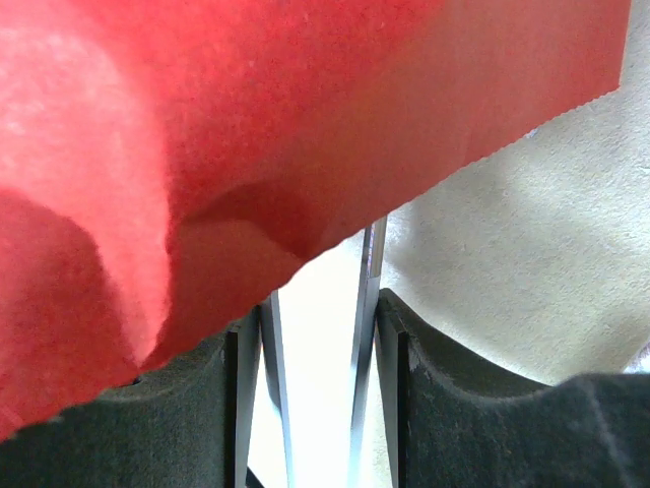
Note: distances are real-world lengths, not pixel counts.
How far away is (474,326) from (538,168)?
0.198ft

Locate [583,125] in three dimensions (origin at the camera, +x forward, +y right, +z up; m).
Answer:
(0.132, 0.078, 0.036)

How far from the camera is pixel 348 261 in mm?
191

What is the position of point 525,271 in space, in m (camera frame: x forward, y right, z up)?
(0.148, 0.068, -0.009)

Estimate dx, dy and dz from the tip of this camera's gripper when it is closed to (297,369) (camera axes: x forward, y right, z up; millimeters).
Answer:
(69, -12, -45)

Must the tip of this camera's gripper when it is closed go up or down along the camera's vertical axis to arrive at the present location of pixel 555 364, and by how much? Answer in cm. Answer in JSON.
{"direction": "down", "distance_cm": 2.3}

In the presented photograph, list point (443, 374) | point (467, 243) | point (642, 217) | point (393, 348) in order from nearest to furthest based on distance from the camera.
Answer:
point (443, 374)
point (393, 348)
point (642, 217)
point (467, 243)

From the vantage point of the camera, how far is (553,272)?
14.3 cm

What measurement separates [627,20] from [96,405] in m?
0.153

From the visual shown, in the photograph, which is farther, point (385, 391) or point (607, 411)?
point (385, 391)

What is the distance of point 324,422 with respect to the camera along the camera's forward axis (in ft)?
0.697

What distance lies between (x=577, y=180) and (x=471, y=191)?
3.3cm

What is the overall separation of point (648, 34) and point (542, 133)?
0.117 feet

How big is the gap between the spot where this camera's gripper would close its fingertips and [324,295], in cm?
5.2

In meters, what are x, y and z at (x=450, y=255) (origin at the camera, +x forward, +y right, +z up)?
(0.163, 0.046, -0.004)

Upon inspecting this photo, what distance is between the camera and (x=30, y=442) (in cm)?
3.6

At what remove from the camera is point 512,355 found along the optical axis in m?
0.155

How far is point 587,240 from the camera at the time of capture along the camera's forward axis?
13.6 cm

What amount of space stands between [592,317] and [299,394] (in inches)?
5.45

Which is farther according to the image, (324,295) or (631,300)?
(324,295)

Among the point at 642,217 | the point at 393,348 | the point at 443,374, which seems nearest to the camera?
the point at 443,374

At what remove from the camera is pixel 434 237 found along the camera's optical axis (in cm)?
16.6

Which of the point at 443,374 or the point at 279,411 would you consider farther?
the point at 279,411

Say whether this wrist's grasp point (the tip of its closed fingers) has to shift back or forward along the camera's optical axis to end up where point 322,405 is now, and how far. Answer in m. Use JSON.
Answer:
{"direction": "forward", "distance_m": 0.062}

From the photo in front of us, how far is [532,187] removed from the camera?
14.3 centimetres

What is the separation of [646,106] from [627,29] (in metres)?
0.022

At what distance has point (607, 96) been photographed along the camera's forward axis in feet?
0.419
